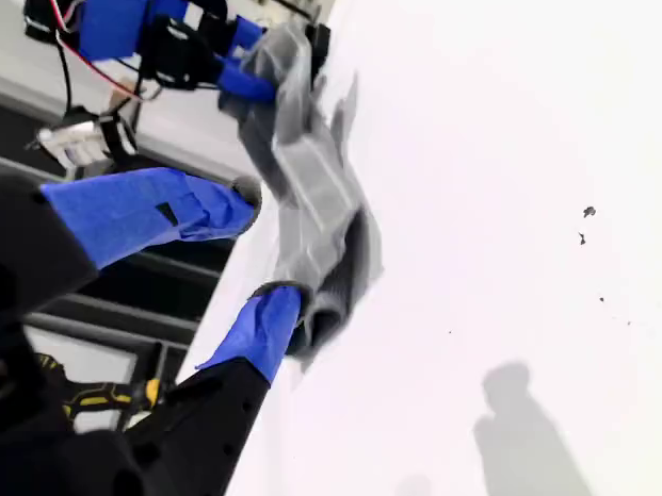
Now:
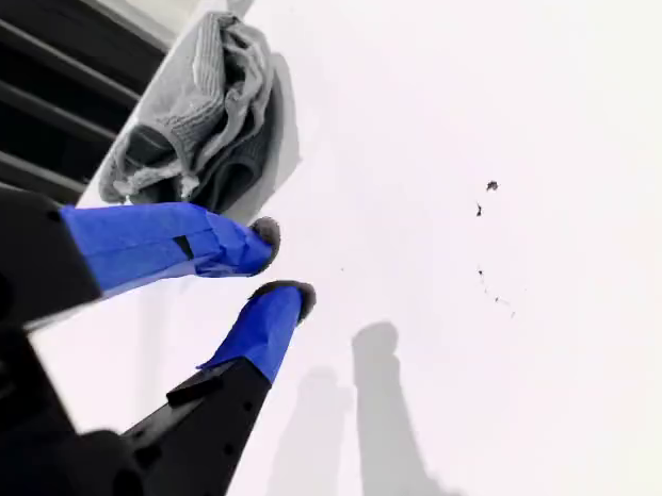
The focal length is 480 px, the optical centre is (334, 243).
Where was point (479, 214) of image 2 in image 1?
[582, 242]
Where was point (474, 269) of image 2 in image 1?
[594, 298]
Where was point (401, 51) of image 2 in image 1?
[471, 127]
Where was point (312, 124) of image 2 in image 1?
[399, 209]
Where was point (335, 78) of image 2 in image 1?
[413, 166]
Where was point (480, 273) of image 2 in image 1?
[601, 300]
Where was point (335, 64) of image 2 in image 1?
[411, 155]
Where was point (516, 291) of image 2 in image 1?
[645, 309]
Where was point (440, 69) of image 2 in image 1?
[512, 130]
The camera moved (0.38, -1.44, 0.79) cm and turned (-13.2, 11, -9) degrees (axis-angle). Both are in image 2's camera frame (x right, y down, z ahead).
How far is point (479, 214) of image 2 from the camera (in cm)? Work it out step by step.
In image 1: (582, 242)
Lens distortion: small
Corrected for the turn = (582, 242) rotated by (13.2, -11, 9) degrees = (484, 164)
Shift in y = 164 - 214 = -50 px
Pixels from centre = 164 - 243 = -79 px
Depth = (focal length * move down - pixels from centre * move ahead) / shift = (480 * (-1.44) - (-79) * 0.79) / (-50) = (-691.2 - (-62.41)) / (-50) = -628.79 / (-50) = 12.6 cm
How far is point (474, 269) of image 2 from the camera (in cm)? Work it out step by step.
In image 1: (594, 298)
Lens distortion: small
Corrected for the turn = (594, 298) rotated by (13.2, -11, 9) degrees = (481, 217)
Shift in y = 217 - 269 = -52 px
Pixels from centre = 217 - 243 = -26 px
Depth = (focal length * move down - pixels from centre * move ahead) / shift = (480 * (-1.44) - (-26) * 0.79) / (-52) = (-691.2 - (-20.54)) / (-52) = -670.66 / (-52) = 12.9 cm
